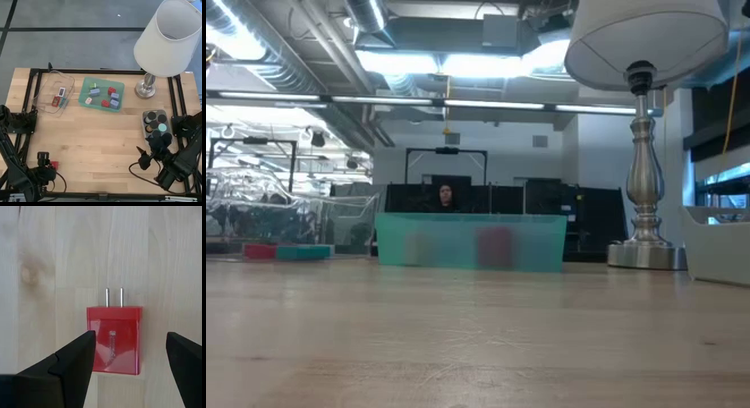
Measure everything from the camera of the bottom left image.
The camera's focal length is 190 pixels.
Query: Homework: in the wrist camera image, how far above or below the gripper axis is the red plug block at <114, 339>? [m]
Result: down by 0.02 m
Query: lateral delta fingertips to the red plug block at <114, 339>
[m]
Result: left by 0.01 m
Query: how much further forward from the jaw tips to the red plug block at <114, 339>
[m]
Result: 0.04 m
